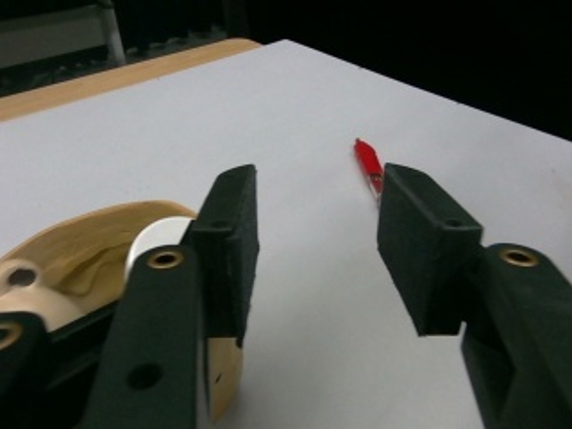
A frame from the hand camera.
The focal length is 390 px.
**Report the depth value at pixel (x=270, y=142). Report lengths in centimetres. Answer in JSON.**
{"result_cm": 32.9}

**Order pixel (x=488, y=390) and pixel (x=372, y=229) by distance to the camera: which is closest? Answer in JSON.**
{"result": "pixel (x=488, y=390)"}

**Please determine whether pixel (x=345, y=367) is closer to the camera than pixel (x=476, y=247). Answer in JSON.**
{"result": false}

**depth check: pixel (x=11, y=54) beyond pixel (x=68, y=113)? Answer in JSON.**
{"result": true}

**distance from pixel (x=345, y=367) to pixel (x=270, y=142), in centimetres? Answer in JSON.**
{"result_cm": 20.3}

